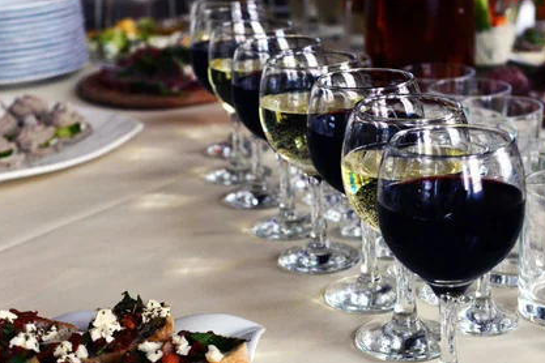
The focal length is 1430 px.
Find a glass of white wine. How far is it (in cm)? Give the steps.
Location: (363, 201)
Edges: (387, 97), (397, 361)
Size in pixels = √((397 − 387)² + (361 − 97)²) = 264 px
Real size ≈ 16.3 cm
Distance = focal length × real size ÷ size in pixels = 1430 × 16.3 ÷ 264 = 88.3 cm
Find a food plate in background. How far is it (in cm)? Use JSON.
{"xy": [54, 162], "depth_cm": 131.4}
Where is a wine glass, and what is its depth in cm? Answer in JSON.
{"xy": [451, 244], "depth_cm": 79.7}
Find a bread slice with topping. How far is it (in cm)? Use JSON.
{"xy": [192, 362], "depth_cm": 83.6}
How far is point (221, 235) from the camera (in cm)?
113.6
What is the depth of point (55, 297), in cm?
102.5
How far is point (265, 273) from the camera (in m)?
1.05
